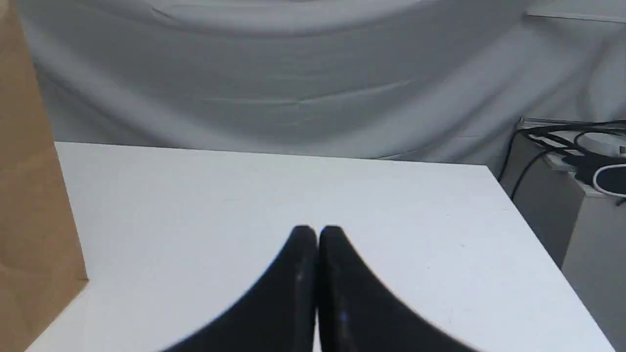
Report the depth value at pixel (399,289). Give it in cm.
About 43.5 centimetres
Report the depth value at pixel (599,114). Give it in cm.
About 128.5 centimetres
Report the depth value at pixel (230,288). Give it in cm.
About 42.5 centimetres
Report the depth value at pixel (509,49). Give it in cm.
About 121.2 centimetres
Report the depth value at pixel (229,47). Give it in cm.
About 112.3 centimetres
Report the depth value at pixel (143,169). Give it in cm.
About 64.2 centimetres
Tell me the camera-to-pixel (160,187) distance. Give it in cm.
About 59.6 centimetres
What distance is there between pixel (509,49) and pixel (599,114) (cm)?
About 34.3 centimetres
